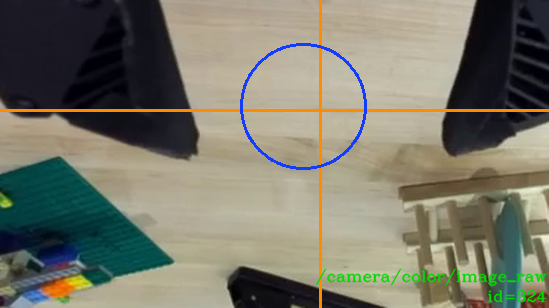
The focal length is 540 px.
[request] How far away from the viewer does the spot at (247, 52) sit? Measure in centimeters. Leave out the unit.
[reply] 35.1
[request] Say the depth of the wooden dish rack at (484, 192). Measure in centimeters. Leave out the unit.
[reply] 41.3
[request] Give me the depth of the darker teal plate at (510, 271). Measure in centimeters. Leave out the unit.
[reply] 36.0
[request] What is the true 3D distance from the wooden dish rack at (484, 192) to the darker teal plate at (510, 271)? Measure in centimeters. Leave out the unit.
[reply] 7.4
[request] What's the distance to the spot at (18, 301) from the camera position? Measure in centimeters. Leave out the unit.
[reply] 44.6
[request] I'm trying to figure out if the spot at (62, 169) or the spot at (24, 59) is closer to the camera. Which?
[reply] spot at (24, 59)
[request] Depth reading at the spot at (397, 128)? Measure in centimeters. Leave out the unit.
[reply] 38.9
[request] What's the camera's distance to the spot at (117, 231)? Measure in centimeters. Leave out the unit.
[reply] 50.0
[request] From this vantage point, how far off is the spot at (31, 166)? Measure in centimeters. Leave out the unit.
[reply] 44.2
